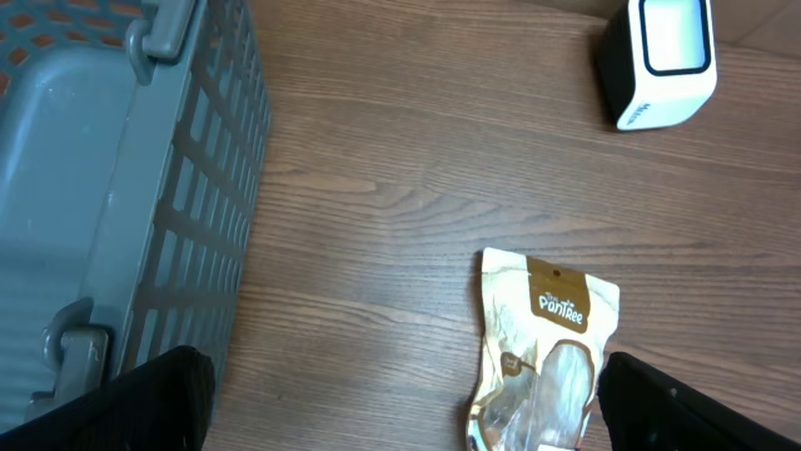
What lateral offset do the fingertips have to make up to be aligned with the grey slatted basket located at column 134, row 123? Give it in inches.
4.1 left
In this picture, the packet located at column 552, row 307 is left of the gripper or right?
right
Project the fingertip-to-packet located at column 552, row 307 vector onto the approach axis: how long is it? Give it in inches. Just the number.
9.2
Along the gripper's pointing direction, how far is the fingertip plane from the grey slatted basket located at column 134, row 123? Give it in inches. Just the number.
3.5
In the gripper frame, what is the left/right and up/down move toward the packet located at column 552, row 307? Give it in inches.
5.5 right; 6.3 down
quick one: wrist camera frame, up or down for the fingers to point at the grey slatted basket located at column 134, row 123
up
